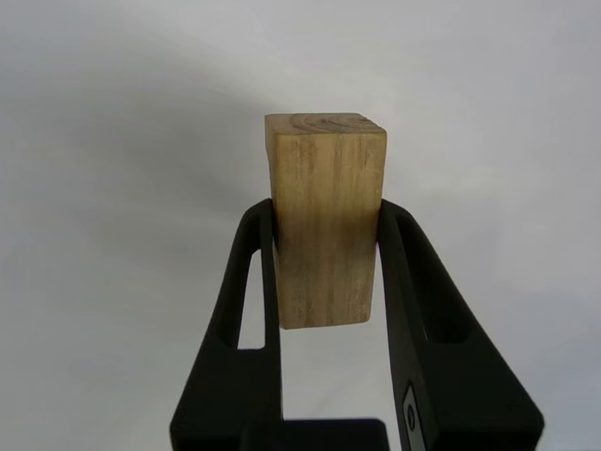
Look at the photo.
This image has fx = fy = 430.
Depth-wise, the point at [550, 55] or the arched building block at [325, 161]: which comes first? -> The arched building block at [325, 161].
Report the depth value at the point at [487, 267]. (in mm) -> 245 millimeters.
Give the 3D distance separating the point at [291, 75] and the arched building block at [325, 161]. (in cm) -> 9.4 centimeters.
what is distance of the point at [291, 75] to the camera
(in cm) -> 18.5 centimeters.
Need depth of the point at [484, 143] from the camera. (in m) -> 0.216 meters.
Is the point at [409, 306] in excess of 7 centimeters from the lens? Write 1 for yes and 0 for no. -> 1
